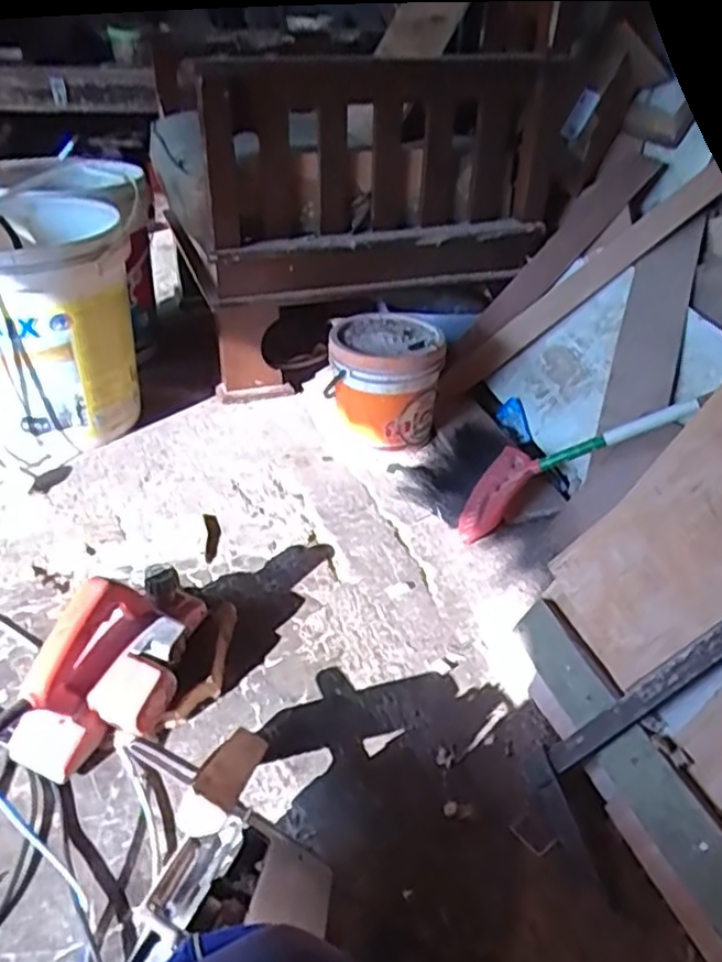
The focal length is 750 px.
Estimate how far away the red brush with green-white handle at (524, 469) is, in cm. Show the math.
Endpoints: (461, 538), (710, 392)
True span ≈ 44.9 cm
Apparent span = √((710 - 461)² + (538 - 392)²) = 289 px
Depth = focal length × true span / apparent span = 750 × 44.9 / 289 = 116.5 cm
